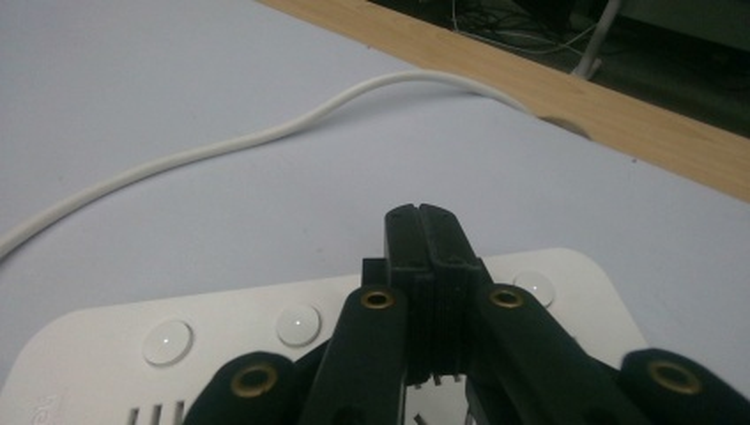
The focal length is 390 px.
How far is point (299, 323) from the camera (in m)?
0.13
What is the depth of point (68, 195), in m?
0.20
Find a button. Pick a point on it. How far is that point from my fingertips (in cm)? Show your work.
Where the fingertips would meet: at (404, 241), depth ≈ 11.2 cm
Button: at (299, 324), depth ≈ 12.8 cm
Ahead = object depth - fingertip depth = 12.8 - 11.2 = 1.6 cm
Right of the fingertips ≈ -3.4 cm
Down from the fingertips ≈ 2.9 cm
Distance = √(ahead² + right² + down²) = √(1.6² + (-3.4)² + 2.9²) = 4.7 cm
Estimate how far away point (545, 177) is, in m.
0.22
